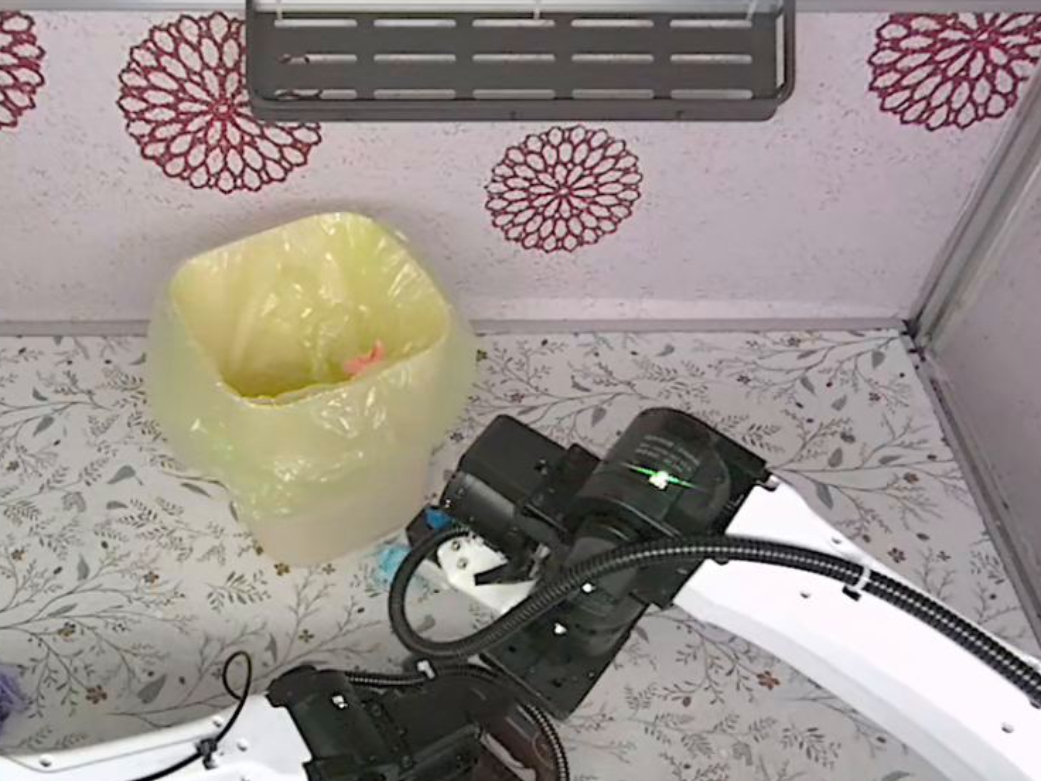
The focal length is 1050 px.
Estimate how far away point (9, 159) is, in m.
1.094
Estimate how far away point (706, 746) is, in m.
0.922
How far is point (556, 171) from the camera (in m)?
1.132
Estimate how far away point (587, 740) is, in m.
0.923
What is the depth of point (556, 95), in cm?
95.5
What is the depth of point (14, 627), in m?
0.991
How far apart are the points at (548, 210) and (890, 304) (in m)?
0.449
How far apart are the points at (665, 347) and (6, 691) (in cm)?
79.5
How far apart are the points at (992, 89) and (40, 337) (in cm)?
105.0
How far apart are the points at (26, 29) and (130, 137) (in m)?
0.142
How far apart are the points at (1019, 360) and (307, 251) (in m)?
0.779
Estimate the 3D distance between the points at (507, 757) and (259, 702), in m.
0.316
